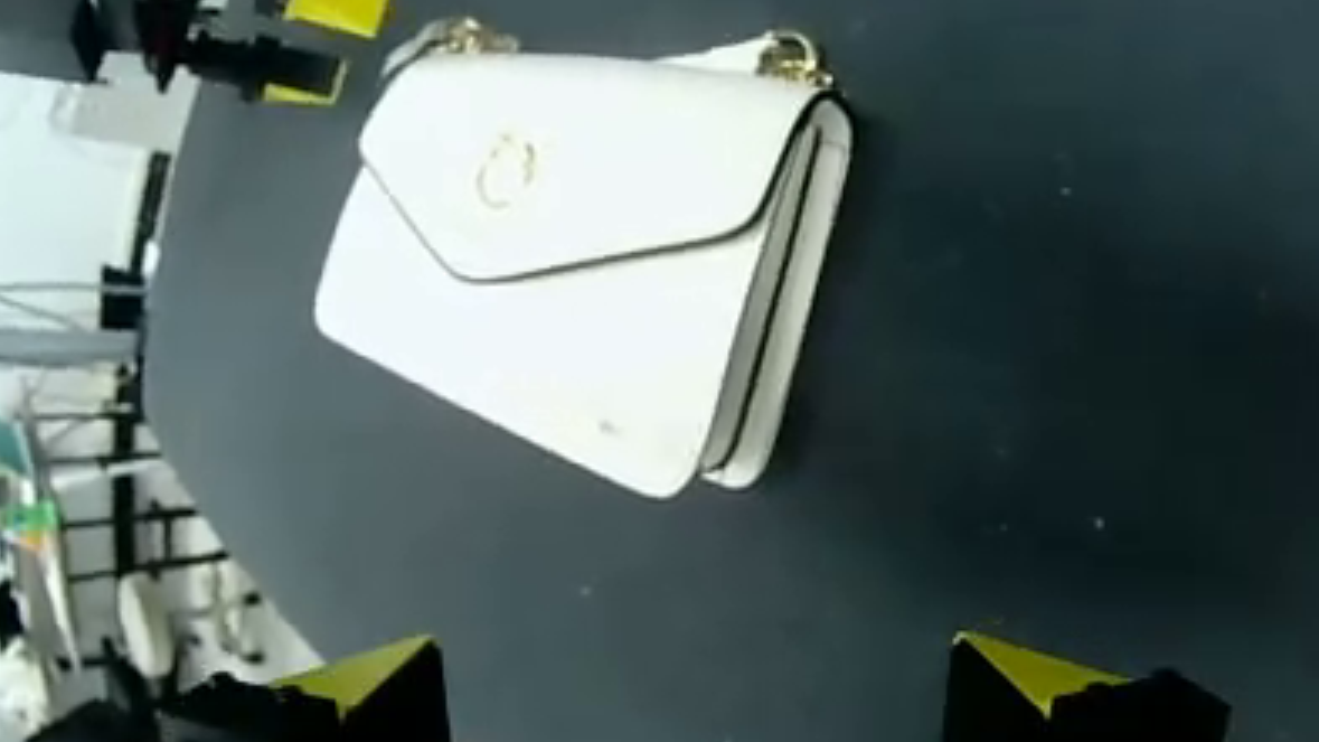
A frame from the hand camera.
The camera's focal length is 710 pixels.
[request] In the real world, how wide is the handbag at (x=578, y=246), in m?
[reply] approx. 0.131 m
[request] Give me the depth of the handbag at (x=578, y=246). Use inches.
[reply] approx. 8.5 in
